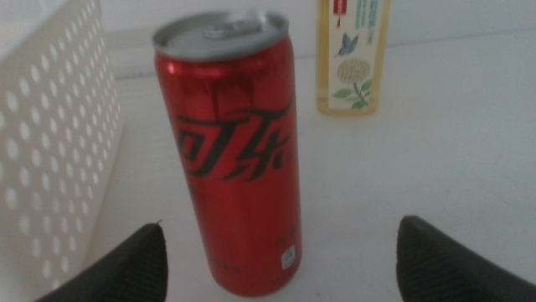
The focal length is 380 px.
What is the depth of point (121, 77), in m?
0.486
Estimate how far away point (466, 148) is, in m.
0.316
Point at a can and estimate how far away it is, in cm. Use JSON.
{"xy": [224, 57], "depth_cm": 12.8}
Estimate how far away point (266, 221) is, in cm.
17.8
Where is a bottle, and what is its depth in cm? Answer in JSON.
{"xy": [353, 21], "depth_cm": 30.1}
